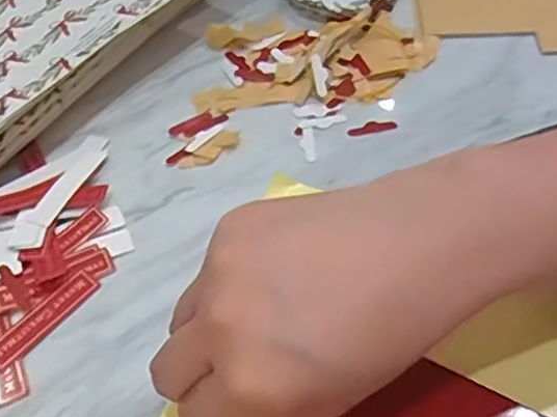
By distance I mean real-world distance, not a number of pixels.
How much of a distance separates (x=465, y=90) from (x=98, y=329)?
25.3cm

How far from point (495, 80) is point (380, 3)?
0.305 feet

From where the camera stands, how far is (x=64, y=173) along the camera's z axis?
381mm

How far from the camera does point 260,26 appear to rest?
462 mm

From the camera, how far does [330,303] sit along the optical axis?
0.729ft

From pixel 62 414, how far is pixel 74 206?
11.1 cm

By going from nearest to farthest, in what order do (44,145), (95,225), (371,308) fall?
(371,308) → (95,225) → (44,145)

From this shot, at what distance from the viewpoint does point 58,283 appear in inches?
13.44

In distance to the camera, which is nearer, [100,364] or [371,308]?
[371,308]

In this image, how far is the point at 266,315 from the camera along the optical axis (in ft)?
0.72

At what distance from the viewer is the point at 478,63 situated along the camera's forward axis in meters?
0.42

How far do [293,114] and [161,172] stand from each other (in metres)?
0.09

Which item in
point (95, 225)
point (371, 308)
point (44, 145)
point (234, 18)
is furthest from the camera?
point (234, 18)

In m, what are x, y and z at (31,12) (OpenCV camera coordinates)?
(-0.155, -0.123, 0.407)

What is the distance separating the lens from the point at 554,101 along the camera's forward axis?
39.9 cm

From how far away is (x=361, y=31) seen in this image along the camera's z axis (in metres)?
0.44

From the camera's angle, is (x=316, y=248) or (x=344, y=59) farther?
(x=344, y=59)

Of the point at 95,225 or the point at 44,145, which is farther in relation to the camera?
the point at 44,145

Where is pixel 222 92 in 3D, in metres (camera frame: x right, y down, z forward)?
(-0.035, -0.074, 0.421)

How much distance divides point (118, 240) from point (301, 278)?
16.3 centimetres

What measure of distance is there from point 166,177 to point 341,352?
194 mm

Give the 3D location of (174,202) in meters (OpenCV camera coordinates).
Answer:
(-0.058, -0.004, 0.374)

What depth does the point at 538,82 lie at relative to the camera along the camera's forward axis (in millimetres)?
406
